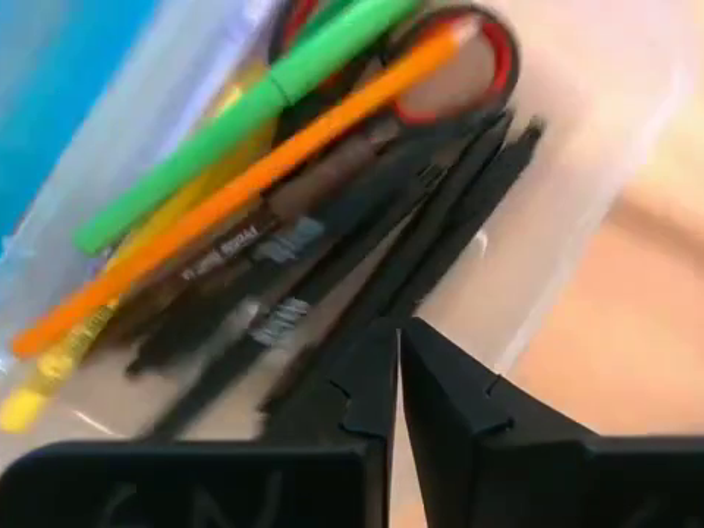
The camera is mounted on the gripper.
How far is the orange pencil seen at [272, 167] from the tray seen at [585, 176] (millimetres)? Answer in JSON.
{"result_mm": 115}
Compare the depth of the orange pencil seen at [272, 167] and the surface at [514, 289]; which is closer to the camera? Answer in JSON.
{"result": "orange pencil seen at [272, 167]"}
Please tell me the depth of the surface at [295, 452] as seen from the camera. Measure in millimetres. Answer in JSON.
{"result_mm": 33}
